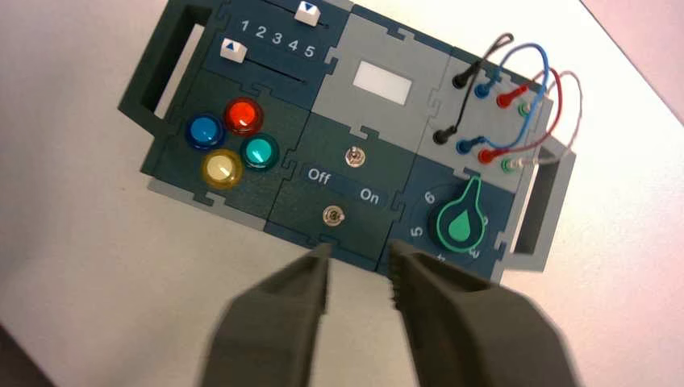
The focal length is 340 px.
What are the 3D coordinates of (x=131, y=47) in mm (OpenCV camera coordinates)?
(-220, -159, 366)

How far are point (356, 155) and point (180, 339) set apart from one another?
0.259m

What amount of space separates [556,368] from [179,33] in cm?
34.1

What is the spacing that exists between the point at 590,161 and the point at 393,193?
11.45 inches

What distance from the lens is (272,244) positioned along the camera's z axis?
0.365 metres

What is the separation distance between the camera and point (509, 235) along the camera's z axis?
1.000 ft

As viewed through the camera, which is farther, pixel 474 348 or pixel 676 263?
pixel 676 263

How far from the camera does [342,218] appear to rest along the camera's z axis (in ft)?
0.946

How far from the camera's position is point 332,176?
0.955 feet

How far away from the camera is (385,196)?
0.295 meters

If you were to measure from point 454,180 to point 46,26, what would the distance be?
0.445 meters

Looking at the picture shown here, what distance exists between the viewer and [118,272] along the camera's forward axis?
1.137 feet

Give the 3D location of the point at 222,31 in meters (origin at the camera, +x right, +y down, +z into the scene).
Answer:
(-0.098, -0.140, 0.291)

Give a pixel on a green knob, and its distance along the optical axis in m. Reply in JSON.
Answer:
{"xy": [461, 226], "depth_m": 0.279}

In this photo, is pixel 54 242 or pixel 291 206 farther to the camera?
pixel 54 242

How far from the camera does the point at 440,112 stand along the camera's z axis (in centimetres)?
30.7

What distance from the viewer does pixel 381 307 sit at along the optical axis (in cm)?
37.2

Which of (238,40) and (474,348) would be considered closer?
(474,348)
